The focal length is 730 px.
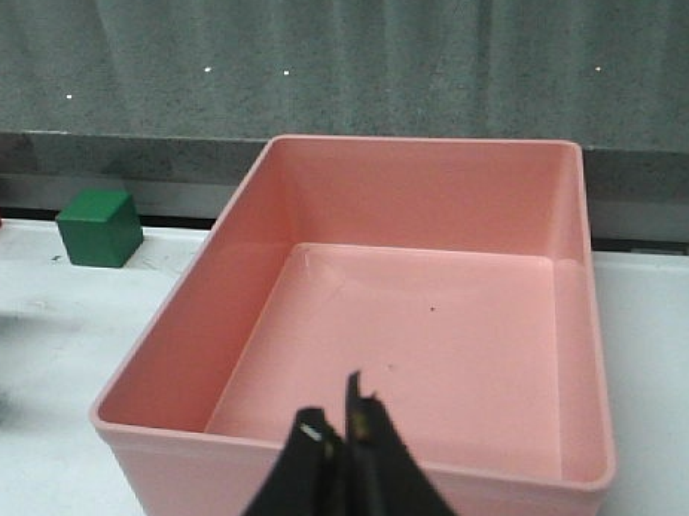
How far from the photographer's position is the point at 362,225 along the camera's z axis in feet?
2.015

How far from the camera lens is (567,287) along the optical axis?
1.579 feet

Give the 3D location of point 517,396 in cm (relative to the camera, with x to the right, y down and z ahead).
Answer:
(11.0, 8.9, 47.3)

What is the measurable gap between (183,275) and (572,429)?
236mm

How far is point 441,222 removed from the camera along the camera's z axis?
1.957 ft

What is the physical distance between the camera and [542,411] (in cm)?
46.1

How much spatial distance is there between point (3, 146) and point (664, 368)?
1.890ft

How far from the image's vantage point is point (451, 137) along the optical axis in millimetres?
587

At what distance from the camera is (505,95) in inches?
25.50

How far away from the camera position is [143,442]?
0.340m

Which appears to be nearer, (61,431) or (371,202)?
(61,431)

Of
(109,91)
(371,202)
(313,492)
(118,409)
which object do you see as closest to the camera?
(313,492)

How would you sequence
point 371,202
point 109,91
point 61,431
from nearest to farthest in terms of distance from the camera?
point 61,431 → point 371,202 → point 109,91

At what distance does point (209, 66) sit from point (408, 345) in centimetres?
40.5

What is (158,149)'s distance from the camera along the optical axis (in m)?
0.630

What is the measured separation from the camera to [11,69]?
79.3 centimetres

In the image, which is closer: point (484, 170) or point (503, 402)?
point (503, 402)

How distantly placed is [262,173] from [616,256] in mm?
291

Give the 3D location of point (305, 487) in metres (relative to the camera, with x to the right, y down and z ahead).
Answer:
(-0.005, 0.027, 0.087)

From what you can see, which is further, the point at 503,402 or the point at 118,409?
the point at 503,402

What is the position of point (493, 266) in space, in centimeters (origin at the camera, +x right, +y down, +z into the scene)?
(11.9, 0.7, 59.0)

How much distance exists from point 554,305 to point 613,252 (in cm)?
10.7

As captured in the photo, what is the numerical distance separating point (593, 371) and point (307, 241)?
0.322 meters
